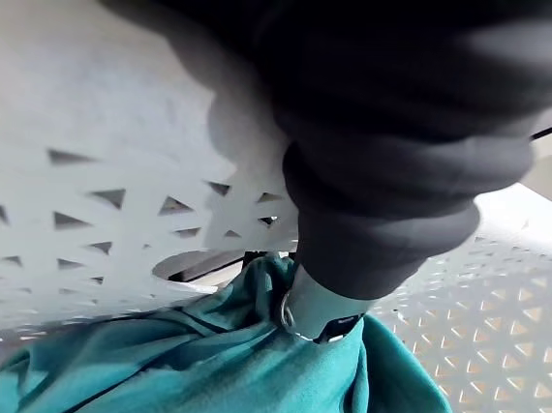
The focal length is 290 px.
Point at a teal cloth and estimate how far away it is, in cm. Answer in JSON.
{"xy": [205, 396], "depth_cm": 9.2}
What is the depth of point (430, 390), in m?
0.11
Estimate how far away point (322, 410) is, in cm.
9.5
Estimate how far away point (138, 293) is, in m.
0.11
